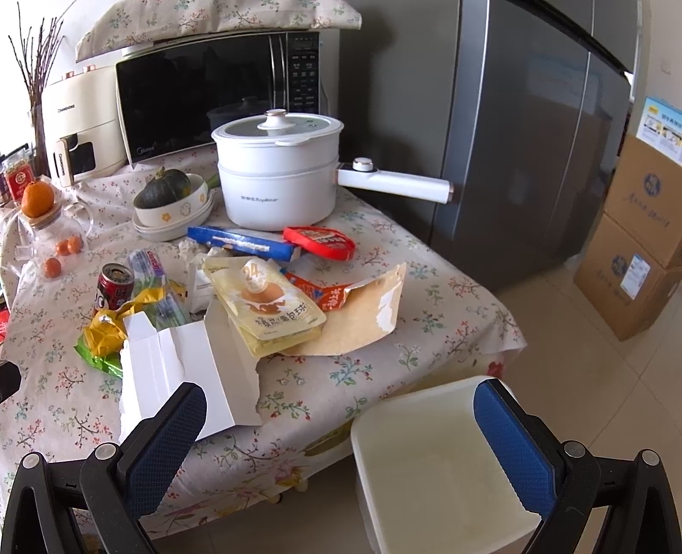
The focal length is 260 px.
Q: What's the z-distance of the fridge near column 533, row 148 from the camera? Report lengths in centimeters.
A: That's 56.1 cm.
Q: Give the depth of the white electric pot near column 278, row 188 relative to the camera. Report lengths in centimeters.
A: It's 45.9 cm away.
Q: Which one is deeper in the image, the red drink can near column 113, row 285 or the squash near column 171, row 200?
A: Looks like the squash.
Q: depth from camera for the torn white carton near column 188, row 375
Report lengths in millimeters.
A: That's 255 mm.
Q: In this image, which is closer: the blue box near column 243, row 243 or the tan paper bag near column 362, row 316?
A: It looks like the tan paper bag is nearer.
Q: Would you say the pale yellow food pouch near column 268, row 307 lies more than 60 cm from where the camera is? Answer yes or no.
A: no
